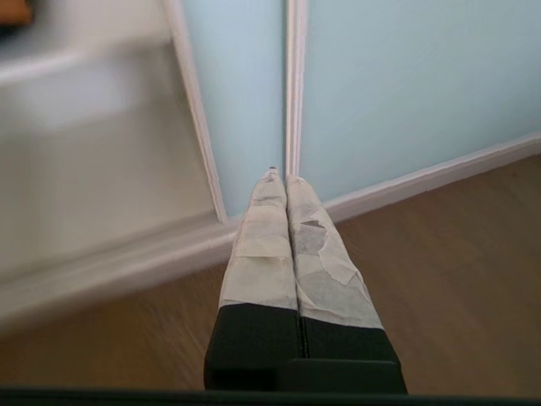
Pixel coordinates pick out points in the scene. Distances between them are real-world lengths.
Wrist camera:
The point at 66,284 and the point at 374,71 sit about 814 millimetres from each other.
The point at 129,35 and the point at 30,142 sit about 867 millimetres from each other.
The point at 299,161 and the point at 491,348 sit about 615 millimetres from each other.
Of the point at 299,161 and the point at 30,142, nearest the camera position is the point at 299,161.
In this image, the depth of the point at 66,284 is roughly 822 millimetres.
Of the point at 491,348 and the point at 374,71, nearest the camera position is the point at 374,71.
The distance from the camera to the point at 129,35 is 473 millimetres.
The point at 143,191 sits 1002 millimetres from the camera.
